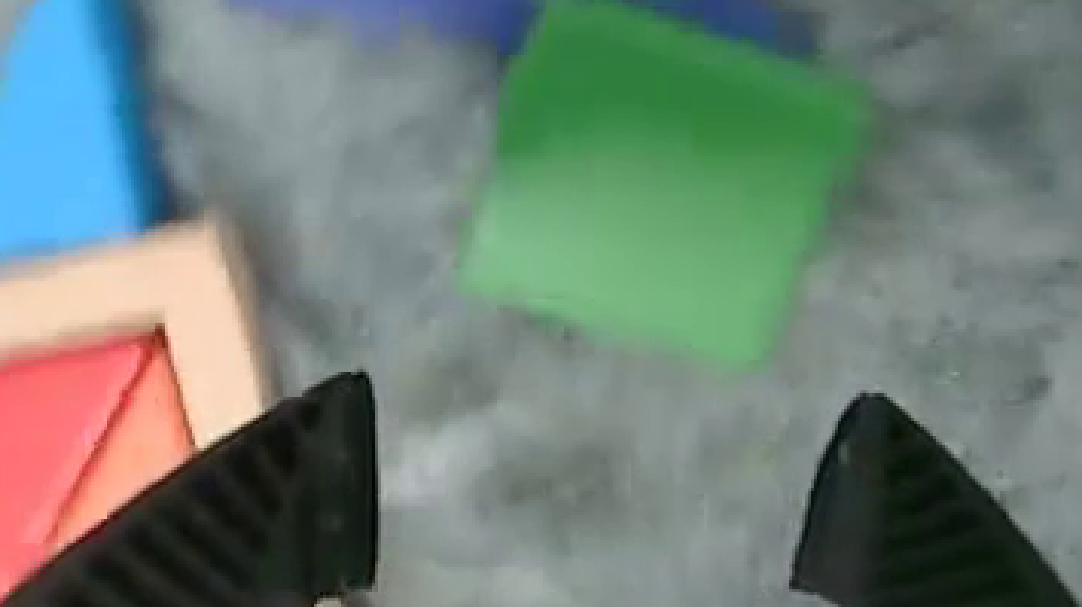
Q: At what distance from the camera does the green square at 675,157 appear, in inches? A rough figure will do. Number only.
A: 6
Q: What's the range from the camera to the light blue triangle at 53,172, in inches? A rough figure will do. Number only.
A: 7
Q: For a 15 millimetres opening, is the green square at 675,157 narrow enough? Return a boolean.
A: false
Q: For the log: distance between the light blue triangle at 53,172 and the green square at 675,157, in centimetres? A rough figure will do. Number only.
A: 7
